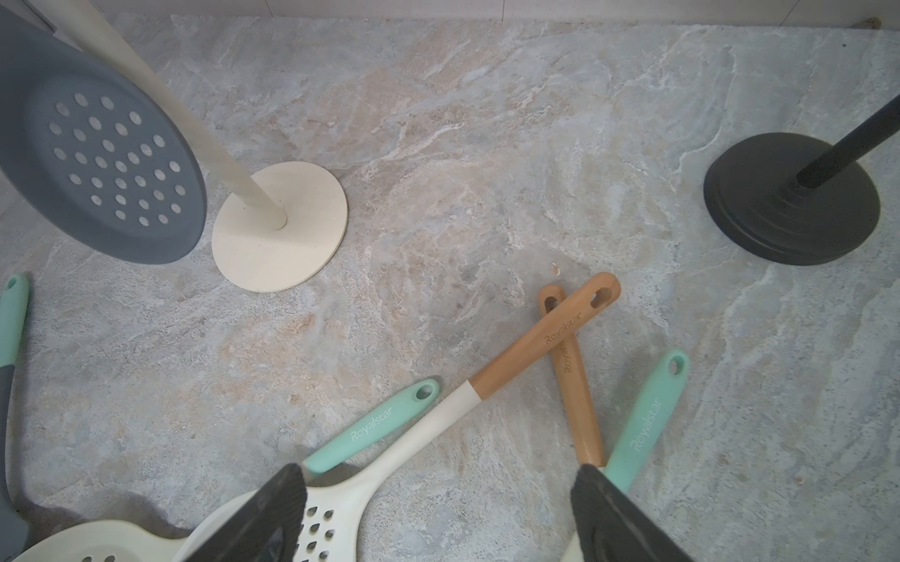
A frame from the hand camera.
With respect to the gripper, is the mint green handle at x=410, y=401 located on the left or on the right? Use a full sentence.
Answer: Aligning the TCP with the mint green handle at x=410, y=401 requires a shift to the left.
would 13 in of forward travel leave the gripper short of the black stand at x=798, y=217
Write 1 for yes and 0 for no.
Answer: 0
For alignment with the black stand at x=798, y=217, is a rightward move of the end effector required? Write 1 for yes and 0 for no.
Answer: 1
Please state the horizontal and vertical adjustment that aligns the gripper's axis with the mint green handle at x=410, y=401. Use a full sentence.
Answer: The sideways and vertical offset from the gripper's axis to the mint green handle at x=410, y=401 is 21 mm to the left and 89 mm down.
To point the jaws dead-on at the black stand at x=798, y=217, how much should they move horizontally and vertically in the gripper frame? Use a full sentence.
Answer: The alignment correction needed for the black stand at x=798, y=217 in the gripper's own frame is 284 mm to the right and 30 mm up.
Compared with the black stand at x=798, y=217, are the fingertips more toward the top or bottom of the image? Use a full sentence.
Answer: The fingertips are nearer the bottom of the image than the black stand at x=798, y=217.
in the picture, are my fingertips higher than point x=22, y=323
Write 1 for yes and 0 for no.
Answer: 0.
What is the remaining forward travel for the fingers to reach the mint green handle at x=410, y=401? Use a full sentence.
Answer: In the pointing direction, the distance still to close between the jaws and the mint green handle at x=410, y=401 is 124 mm.
